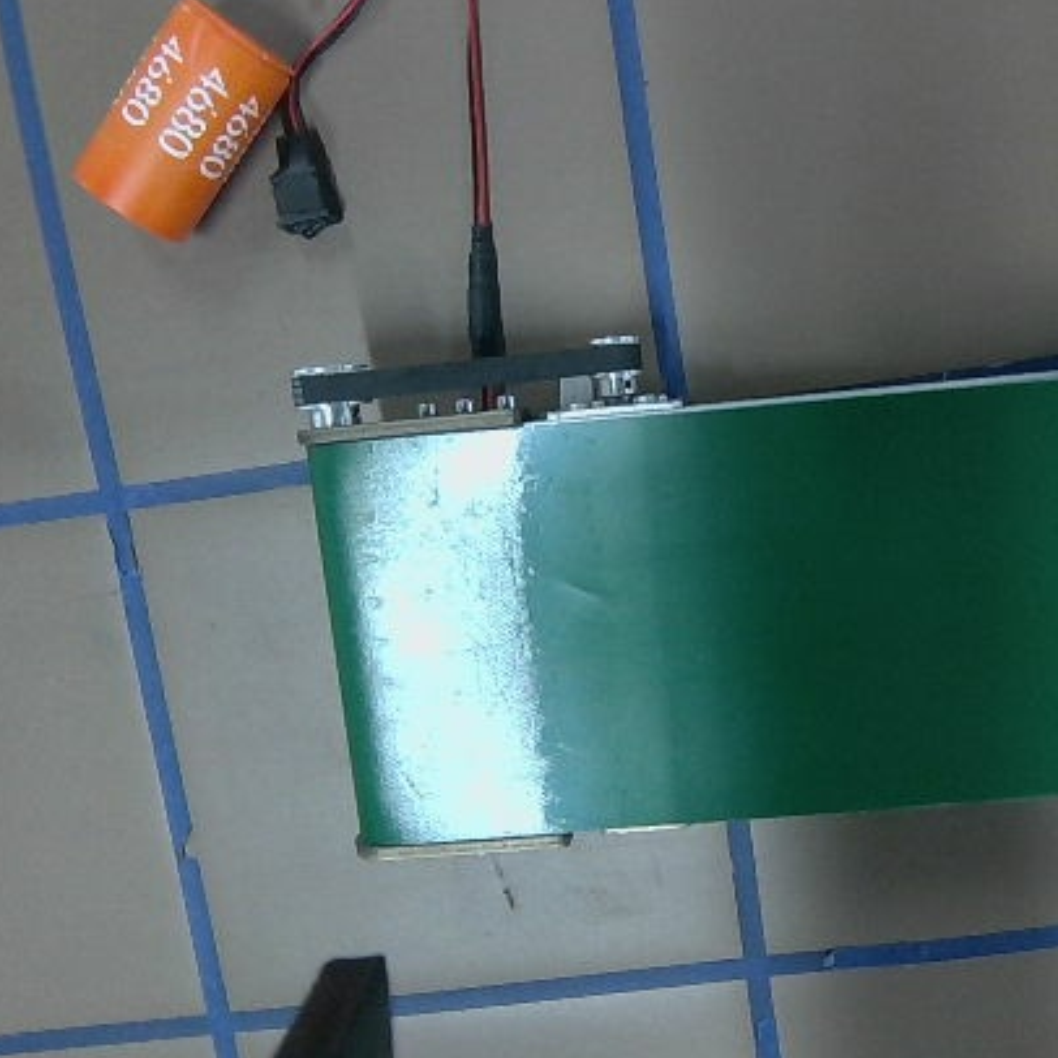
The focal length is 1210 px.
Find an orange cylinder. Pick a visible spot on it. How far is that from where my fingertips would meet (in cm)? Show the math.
Where the fingertips would meet: pixel (750, 977), depth ≈ 16.0 cm
Orange cylinder: pixel (199, 95), depth ≈ 43.7 cm
Ahead = object depth - fingertip depth = 43.7 - 16.0 = 27.7 cm
Right of the fingertips ≈ -17.8 cm
Down from the fingertips ≈ -22.0 cm
Total distance = √(ahead² + right² + down²) = √(27.7² + (-17.8)² + (-22.0)²) = 39.6 cm
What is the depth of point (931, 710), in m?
0.427
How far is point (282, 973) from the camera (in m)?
0.538
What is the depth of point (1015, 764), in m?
0.428
